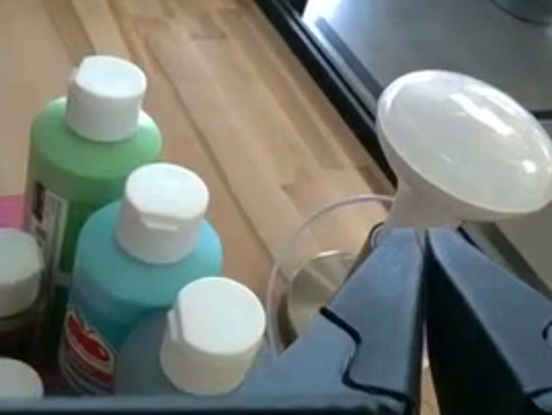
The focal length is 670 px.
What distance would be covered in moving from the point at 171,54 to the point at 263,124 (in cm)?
10.5

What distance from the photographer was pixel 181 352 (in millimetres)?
191

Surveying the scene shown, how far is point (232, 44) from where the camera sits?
62.0cm

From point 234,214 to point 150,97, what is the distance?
0.130m

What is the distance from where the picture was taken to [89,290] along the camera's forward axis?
0.770 feet

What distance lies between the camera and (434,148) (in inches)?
11.51

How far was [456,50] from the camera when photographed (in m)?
2.769

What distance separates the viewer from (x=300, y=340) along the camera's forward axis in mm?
70

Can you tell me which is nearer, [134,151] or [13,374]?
[13,374]

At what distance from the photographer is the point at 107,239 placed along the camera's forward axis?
237mm

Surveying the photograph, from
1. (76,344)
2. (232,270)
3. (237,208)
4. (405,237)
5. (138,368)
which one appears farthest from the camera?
(237,208)

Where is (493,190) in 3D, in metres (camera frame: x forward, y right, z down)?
(0.284, 0.095, -0.008)

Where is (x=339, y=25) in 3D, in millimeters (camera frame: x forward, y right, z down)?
(2608, 255, -724)

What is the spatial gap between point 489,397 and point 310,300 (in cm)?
33.8

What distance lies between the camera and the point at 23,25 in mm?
547

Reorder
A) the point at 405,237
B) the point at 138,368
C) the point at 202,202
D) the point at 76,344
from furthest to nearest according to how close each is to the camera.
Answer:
the point at 76,344
the point at 202,202
the point at 138,368
the point at 405,237

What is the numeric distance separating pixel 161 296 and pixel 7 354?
88mm

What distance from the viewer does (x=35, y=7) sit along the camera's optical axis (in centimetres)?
56.7

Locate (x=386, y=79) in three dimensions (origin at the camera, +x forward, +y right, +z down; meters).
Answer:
(2.425, 0.413, -0.477)

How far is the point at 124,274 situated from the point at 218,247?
1.38 inches

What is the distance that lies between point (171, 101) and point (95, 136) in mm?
275

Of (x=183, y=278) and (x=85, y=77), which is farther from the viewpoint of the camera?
(x=85, y=77)

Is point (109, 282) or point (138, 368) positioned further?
point (109, 282)
